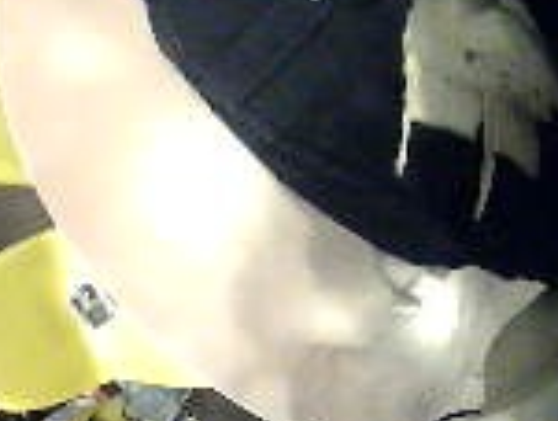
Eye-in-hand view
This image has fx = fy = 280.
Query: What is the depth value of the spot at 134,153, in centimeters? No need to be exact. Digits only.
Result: 20
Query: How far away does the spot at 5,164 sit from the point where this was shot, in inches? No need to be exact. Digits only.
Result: 11
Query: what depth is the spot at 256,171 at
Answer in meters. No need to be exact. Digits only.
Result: 0.19
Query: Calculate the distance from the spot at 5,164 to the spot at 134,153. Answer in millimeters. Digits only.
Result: 311
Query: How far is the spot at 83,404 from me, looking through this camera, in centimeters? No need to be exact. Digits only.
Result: 99
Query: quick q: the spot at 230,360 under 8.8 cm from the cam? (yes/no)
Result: No.
